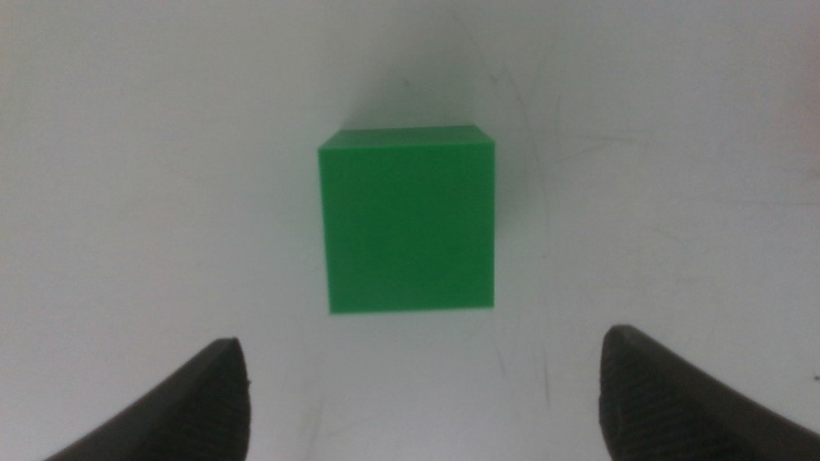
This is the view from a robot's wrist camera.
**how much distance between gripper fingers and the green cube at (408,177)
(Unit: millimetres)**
It measures 58 mm.

